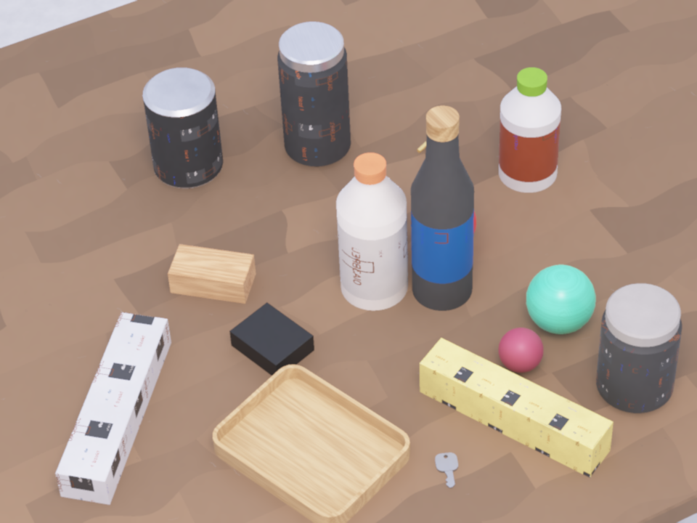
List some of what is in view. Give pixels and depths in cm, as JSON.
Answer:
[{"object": "bottle", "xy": [442, 218], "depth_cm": 179.9}]

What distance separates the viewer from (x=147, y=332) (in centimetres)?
184.0

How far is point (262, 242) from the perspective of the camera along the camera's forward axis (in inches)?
77.42

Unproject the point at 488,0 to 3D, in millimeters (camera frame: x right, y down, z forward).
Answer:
(162, -301, 2218)

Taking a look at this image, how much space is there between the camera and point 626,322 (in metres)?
1.729

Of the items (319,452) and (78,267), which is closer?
(319,452)

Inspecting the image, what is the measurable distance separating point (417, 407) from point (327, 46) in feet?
1.274

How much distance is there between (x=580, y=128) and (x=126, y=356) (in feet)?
1.867

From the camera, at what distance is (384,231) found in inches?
71.62

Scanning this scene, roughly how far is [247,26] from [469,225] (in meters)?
0.498

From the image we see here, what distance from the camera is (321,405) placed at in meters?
1.814

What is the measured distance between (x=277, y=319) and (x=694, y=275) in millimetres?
418

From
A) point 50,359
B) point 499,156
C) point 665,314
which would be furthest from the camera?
point 499,156

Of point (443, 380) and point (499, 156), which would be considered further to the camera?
point (499, 156)

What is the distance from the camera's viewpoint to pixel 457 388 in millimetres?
1783

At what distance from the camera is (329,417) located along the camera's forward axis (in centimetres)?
180.4

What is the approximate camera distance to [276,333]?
1.851m

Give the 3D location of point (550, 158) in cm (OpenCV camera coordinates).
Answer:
(20.8, -10.5, 197.7)
